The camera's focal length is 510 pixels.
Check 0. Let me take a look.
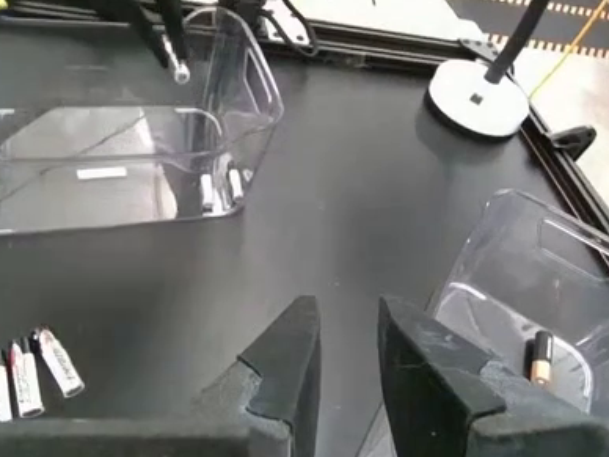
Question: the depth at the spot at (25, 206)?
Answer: About 401 mm.

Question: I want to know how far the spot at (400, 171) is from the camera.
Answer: 555 mm from the camera.

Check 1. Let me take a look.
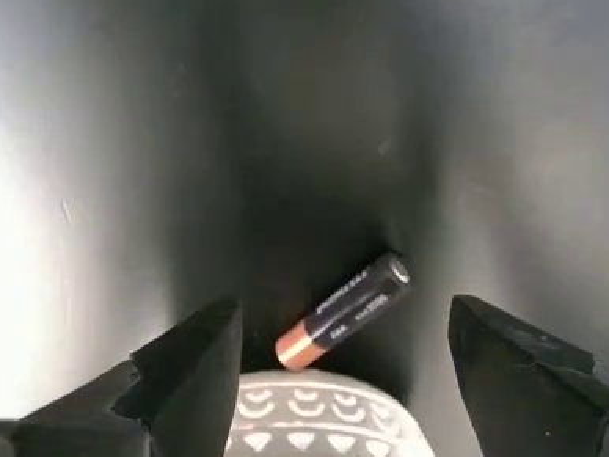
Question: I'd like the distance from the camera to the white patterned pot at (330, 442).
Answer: Around 111 mm.

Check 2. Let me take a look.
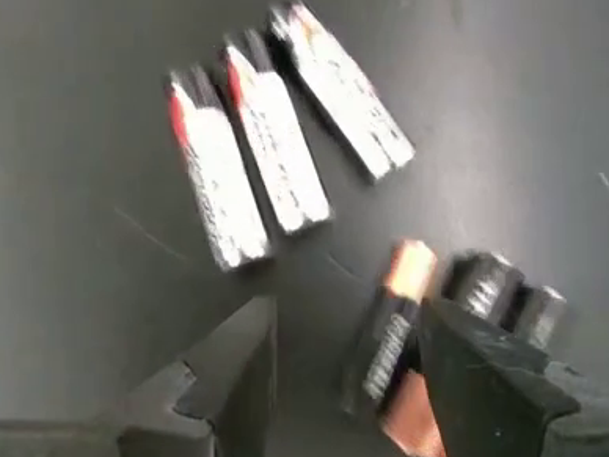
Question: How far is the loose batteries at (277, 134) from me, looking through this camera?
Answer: Estimated at 128 mm.

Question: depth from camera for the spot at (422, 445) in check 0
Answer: Roughly 76 mm.

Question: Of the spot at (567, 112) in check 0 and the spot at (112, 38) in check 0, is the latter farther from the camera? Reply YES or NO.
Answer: NO

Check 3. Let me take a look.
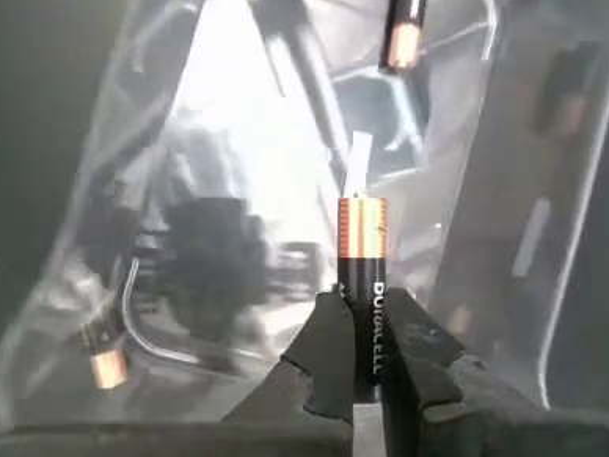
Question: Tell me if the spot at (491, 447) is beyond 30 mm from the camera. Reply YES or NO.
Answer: YES

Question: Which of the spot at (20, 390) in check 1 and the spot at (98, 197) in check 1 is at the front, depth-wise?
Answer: The spot at (98, 197) in check 1, by the look of it.

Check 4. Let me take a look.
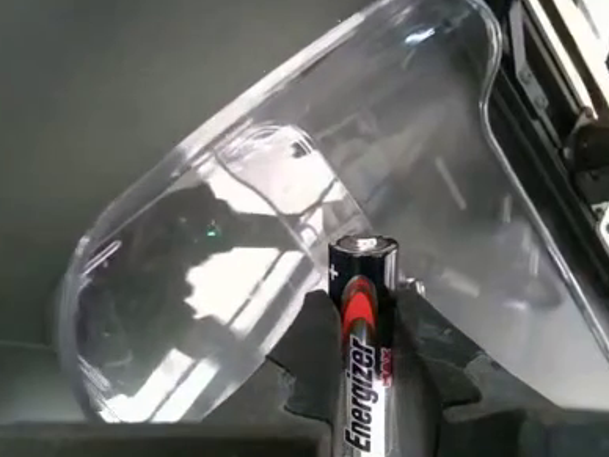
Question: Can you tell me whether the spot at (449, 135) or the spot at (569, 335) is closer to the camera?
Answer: That would be the spot at (449, 135).

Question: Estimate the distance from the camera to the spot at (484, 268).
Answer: 325 mm.

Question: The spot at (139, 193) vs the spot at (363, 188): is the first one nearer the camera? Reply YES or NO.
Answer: YES

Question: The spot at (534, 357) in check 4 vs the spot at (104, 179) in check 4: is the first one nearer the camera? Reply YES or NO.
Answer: NO

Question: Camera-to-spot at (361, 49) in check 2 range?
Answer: Maybe 139 mm.

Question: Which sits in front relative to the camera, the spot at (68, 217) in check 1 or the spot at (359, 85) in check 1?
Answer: The spot at (359, 85) in check 1 is nearer.

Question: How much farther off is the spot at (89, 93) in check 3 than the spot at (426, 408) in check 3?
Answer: Roughly 178 mm farther from the camera.

